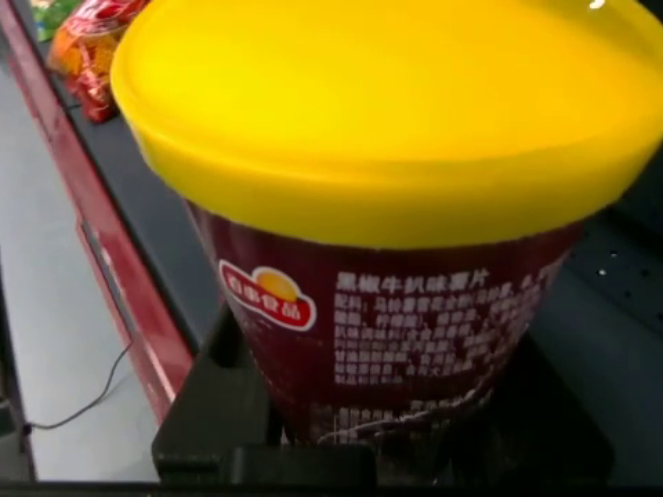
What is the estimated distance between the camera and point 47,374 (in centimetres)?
132.4

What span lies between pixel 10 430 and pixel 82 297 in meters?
1.209

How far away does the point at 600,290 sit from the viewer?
36.5 cm

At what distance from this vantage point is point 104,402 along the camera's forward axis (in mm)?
1285

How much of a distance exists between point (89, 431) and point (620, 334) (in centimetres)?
133.8

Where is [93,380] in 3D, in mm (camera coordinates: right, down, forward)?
(-710, 393, 1314)

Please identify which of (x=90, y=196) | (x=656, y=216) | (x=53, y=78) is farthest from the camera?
(x=53, y=78)

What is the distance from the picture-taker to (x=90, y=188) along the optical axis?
0.439m

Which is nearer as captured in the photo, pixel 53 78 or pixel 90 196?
pixel 90 196

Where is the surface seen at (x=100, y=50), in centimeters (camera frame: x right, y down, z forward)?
(-26.2, -22.4, 49.8)

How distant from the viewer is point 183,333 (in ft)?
1.081

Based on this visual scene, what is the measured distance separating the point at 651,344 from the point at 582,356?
54 mm

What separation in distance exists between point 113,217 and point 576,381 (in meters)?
0.396

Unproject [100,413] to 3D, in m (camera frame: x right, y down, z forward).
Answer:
(-0.664, 0.474, 1.266)

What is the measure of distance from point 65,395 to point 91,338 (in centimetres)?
18.6

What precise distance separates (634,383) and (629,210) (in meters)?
0.127

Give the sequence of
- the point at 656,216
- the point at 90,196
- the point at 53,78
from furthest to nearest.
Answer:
the point at 53,78
the point at 90,196
the point at 656,216

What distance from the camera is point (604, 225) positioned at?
35.9 cm

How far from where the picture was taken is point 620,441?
29.0 centimetres

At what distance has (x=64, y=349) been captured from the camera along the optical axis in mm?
1378

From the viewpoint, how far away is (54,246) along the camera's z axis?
1642mm

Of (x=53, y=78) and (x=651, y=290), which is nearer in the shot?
(x=651, y=290)

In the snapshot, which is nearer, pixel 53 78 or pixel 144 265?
pixel 144 265
